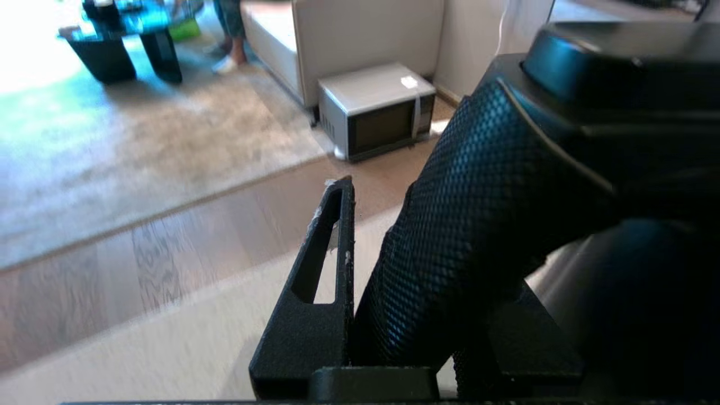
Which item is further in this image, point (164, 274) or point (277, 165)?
point (277, 165)

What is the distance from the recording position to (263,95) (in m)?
2.17

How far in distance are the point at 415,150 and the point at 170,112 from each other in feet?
4.59

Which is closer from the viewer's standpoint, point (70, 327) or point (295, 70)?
point (70, 327)

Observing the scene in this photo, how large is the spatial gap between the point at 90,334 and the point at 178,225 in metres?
0.47

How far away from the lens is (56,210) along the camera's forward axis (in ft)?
4.82

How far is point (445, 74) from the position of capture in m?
2.06

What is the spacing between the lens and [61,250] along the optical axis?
1.32m

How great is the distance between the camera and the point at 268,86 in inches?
88.51

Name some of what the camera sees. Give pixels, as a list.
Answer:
- cross-hatched rubbery handle [472, 236]

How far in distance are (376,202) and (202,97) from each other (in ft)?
4.46

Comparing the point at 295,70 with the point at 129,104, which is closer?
the point at 295,70

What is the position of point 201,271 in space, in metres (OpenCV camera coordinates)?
(-0.559, 0.234, 1.272)

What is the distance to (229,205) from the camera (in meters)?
1.50

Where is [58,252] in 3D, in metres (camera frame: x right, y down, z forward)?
(-1.115, 0.175, 1.319)

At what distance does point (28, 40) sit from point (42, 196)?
6.332ft

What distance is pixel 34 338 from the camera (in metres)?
1.09

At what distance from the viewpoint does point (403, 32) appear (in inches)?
70.63
